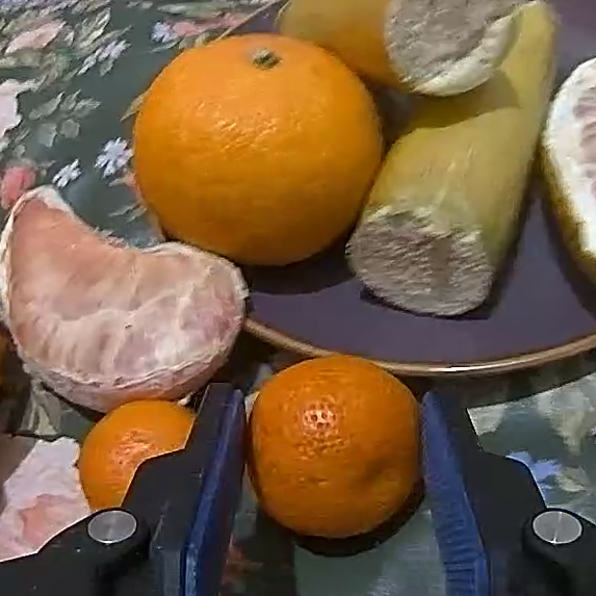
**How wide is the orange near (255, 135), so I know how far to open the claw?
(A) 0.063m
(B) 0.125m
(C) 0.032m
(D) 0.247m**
A

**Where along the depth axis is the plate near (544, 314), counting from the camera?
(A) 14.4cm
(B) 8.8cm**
A

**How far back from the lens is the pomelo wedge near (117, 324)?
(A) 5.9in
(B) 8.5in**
A

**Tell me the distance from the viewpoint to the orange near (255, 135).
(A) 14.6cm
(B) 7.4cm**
A

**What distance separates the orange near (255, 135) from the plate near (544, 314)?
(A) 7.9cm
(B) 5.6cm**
A

